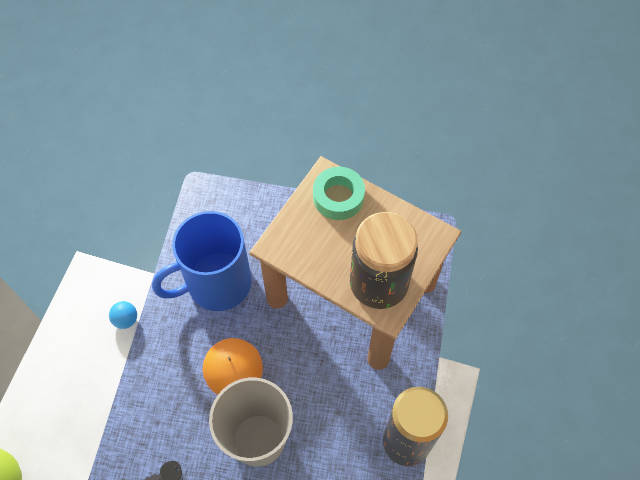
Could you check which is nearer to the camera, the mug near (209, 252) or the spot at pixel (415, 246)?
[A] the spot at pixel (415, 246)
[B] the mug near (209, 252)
A
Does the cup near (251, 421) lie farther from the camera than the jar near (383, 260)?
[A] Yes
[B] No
A
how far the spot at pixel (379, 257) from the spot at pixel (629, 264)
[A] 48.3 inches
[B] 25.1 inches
A
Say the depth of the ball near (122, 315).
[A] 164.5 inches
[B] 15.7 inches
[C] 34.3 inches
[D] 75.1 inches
C
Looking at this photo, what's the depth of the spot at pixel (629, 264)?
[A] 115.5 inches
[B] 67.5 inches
B
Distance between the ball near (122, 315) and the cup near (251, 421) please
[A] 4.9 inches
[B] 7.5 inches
B
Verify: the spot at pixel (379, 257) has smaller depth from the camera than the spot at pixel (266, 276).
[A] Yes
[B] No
A
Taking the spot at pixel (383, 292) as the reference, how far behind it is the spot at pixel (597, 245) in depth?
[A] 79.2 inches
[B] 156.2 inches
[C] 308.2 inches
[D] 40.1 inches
D
